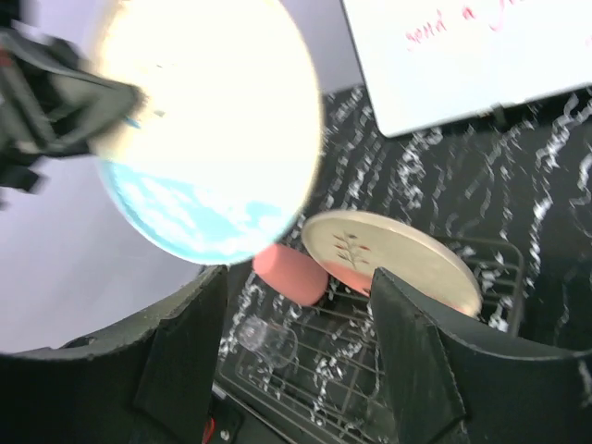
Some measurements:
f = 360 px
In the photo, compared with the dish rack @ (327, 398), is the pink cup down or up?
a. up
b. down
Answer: a. up
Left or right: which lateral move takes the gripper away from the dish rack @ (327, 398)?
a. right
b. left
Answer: b. left
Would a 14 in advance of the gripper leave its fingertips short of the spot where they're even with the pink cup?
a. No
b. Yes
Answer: a. No
